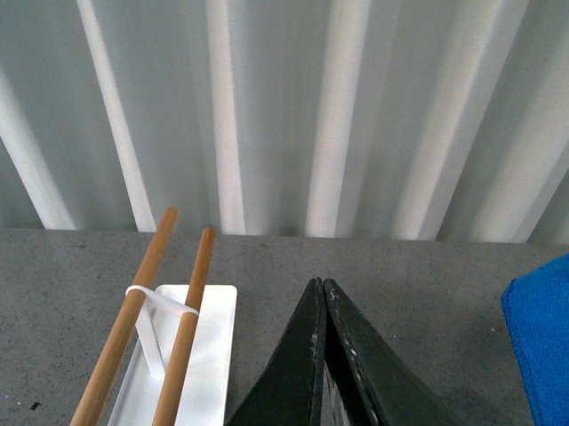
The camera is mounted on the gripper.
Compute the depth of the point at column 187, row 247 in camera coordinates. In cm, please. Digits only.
56.1

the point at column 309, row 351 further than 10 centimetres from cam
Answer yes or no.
no

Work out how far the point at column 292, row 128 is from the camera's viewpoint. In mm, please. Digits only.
514

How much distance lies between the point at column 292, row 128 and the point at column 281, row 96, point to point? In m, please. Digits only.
0.051

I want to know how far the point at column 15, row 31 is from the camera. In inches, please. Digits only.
16.7

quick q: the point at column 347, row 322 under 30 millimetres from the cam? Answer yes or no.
no

